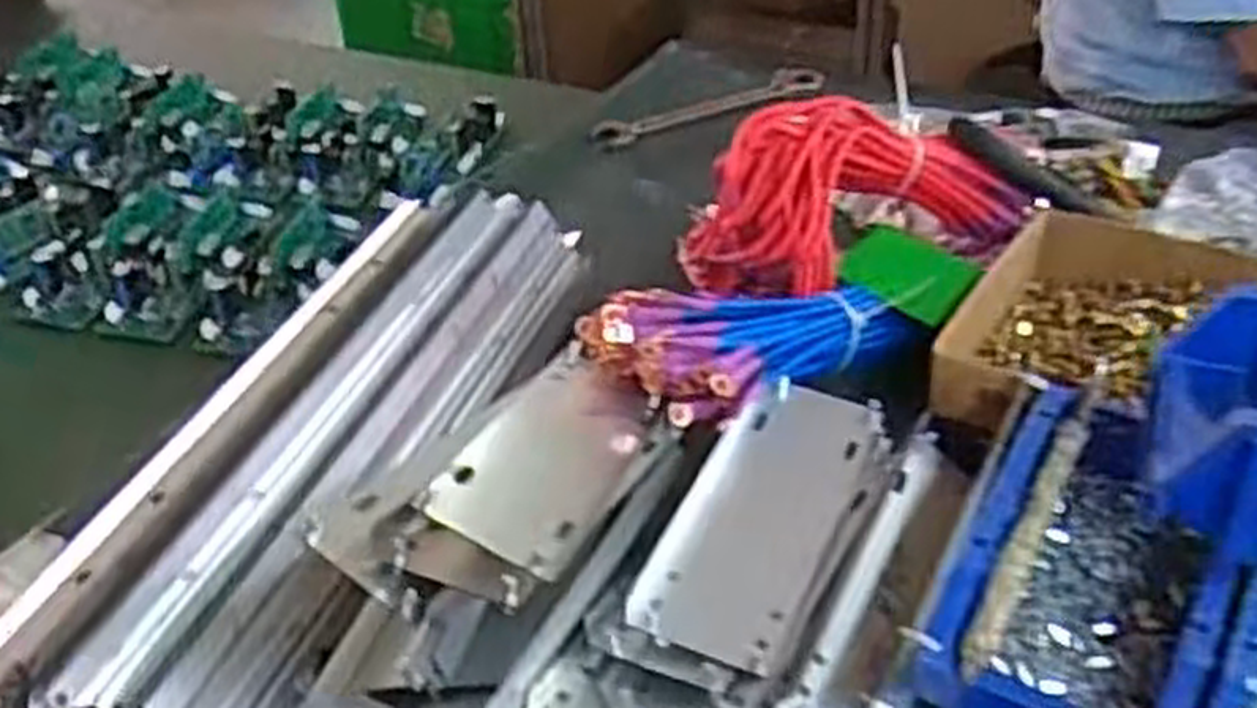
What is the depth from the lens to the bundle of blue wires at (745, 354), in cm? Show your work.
Edge pixels: (575, 336), (928, 334)
Physical size parallel to the image plane ~ 18.4 cm
Apparent size = sqrt((928 - 575)**2 + (336 - 334)**2) = 353 px
Focal length ~ 1250 px
Distance = focal length * physical size / apparent size = 1250 * 18.4 / 353 = 65.2 cm
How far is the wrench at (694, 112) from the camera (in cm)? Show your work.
Edge pixels: (589, 139), (823, 73)
Physical size parallel to the image plane ~ 19.4 cm
Apparent size = sqrt((823 - 589)**2 + (139 - 73)**2) = 243 px
Distance = focal length * physical size / apparent size = 1250 * 19.4 / 243 = 99.8 cm
